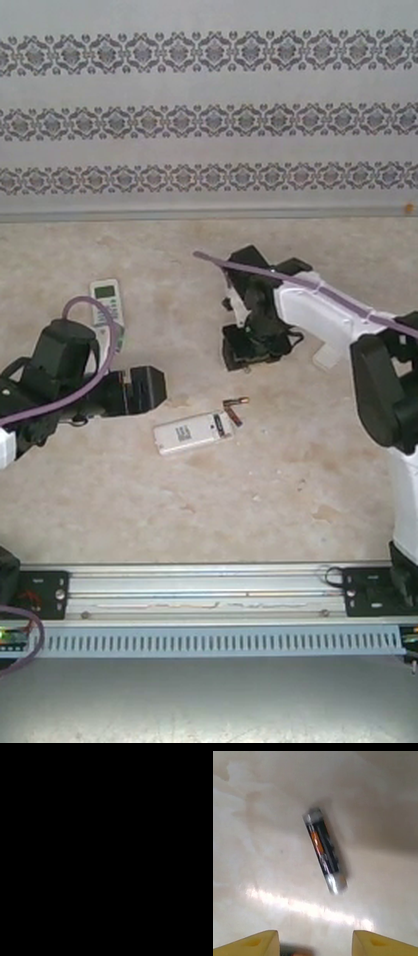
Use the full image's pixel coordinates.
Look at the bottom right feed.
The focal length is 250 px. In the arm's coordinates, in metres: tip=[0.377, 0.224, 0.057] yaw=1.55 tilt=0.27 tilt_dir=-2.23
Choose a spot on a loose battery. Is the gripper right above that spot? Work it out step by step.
Loose battery: at (326, 859)
Going straight down, the gripper lands at: (331, 894)
Gap right in the image ≈ -0.001 m
Gap up in the image ≈ 0.021 m
Image right, in the arm's axes = (cos(yaw), sin(yaw)) = (cos(1.55), sin(1.55)) = (0.021, 1.000)
Image up, in the arm's axes = (-sin(yaw), cos(yaw)) = (-1.000, 0.021)
Move = gap right × image right + gap up × image up = -0.001 × (0.021, 1.000) + 0.021 × (-1.000, 0.021) = (-0.021, -0.001) m
New position = tip + move = (0.377, 0.224) + (-0.021, -0.001) = (0.356, 0.223) m
Length of the move = √((-0.021)² + (-0.001)²) = 0.021 m
Lined up (within 0.02 m)? 0.021 ≥ 0.02, so no
